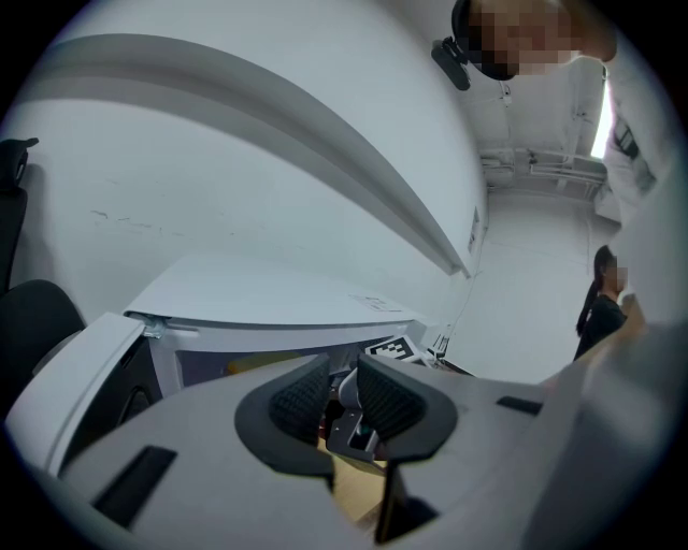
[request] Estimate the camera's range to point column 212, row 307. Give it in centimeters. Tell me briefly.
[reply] About 10.7 cm.
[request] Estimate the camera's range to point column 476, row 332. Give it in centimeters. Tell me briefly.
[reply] About 199.9 cm.
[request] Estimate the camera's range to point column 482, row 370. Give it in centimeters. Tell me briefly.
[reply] About 176.8 cm.
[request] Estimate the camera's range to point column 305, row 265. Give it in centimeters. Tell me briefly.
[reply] About 63.0 cm.
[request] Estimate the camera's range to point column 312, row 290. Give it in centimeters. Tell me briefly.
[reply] About 26.6 cm.
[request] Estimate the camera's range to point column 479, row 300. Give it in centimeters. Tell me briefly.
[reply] About 209.3 cm.
